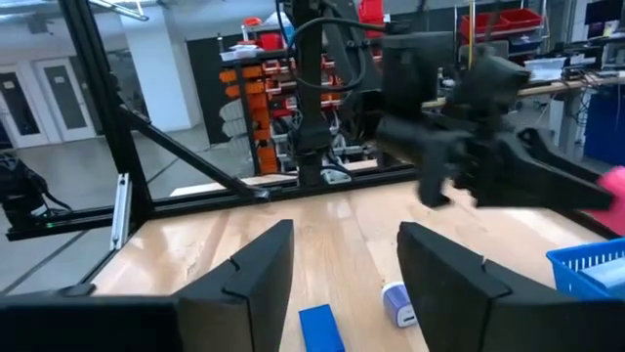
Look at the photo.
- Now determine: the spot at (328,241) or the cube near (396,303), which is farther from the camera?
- the spot at (328,241)
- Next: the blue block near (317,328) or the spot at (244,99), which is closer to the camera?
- the blue block near (317,328)
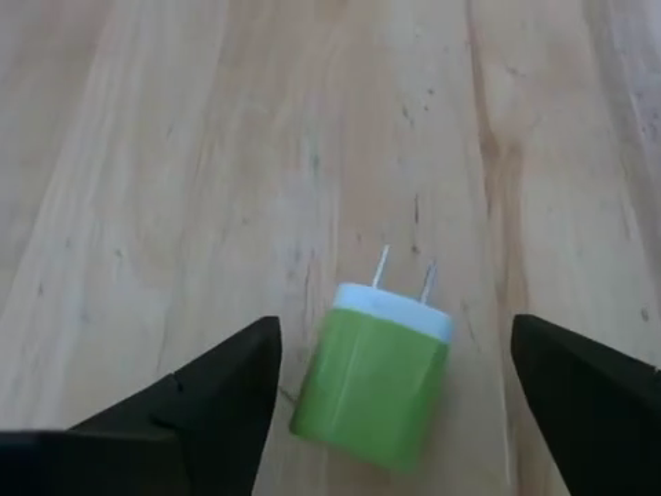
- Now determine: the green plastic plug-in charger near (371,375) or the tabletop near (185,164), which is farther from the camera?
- the tabletop
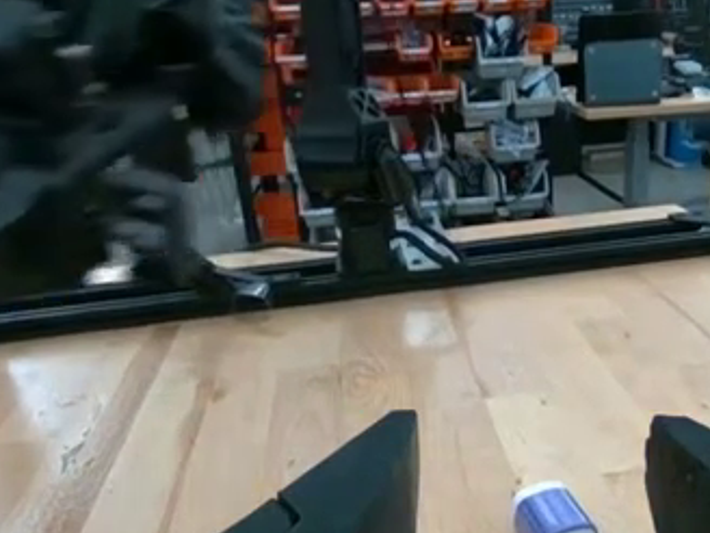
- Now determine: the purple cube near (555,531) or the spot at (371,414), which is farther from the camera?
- the spot at (371,414)
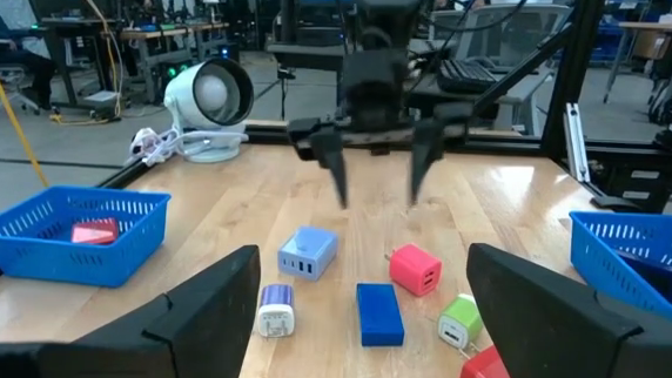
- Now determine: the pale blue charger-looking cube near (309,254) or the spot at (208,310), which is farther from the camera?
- the pale blue charger-looking cube near (309,254)
